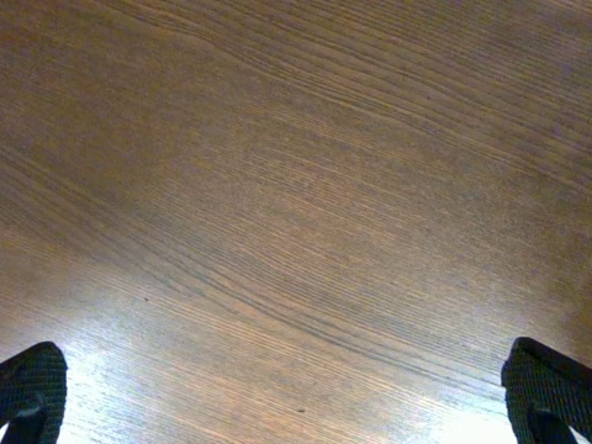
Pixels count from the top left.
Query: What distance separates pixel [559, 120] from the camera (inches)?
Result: Estimated at 10.3 in.
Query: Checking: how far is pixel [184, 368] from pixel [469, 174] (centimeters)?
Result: Just about 25.5 cm.
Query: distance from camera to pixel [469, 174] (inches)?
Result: It's 10.7 in away.
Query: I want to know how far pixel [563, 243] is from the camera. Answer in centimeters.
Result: Depth: 27.1 cm.
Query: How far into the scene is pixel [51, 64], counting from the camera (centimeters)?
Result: 29.2 cm, roughly.
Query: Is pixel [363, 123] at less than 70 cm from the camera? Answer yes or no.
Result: yes
